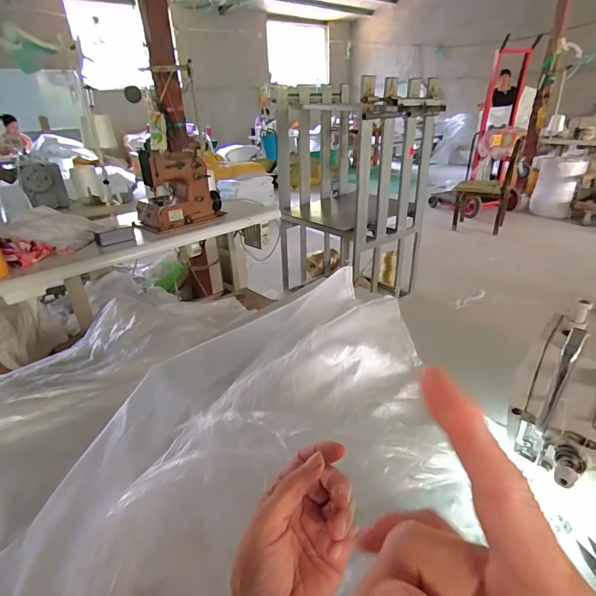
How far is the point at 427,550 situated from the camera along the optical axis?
0.424ft

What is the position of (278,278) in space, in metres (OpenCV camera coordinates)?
(-0.121, -0.121, 2.321)

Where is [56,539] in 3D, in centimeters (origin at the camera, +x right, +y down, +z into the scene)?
(-36.2, 36.1, 56.3)

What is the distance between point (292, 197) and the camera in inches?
86.81

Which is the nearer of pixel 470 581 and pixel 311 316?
pixel 470 581

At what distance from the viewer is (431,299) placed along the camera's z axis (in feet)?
6.993

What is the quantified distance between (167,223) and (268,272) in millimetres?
899

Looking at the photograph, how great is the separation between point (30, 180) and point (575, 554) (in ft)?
7.290

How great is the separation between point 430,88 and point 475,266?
1211 millimetres

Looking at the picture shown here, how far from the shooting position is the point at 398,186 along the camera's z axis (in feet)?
6.044

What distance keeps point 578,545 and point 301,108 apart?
206.6 centimetres

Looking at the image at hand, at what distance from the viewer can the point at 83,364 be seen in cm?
118.2

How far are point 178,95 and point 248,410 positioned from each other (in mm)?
1757

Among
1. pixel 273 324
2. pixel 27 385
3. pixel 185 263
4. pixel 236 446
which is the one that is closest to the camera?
pixel 236 446

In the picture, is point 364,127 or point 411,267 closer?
point 364,127

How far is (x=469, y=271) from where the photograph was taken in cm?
241.7

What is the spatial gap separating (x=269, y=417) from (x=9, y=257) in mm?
1089

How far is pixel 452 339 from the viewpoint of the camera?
167.6 centimetres

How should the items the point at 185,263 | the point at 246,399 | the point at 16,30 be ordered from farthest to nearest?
1. the point at 185,263
2. the point at 16,30
3. the point at 246,399

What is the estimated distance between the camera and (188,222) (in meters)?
1.525

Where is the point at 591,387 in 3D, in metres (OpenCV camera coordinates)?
(0.245, 0.074, 0.314)

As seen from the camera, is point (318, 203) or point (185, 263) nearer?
point (185, 263)

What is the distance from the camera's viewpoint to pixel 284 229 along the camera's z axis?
2.252 m
